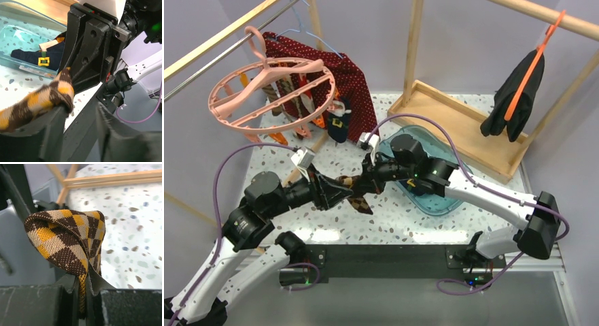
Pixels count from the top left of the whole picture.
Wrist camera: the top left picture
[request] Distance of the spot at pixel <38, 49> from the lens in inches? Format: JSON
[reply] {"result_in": 21.0}
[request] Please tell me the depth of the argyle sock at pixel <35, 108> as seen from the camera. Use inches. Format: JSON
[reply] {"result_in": 5.4}
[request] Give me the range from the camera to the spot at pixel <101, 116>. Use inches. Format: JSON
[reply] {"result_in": 3.8}
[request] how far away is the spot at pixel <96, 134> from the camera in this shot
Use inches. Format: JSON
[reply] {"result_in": 19.4}
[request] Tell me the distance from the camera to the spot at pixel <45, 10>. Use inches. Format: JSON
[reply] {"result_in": 25.8}
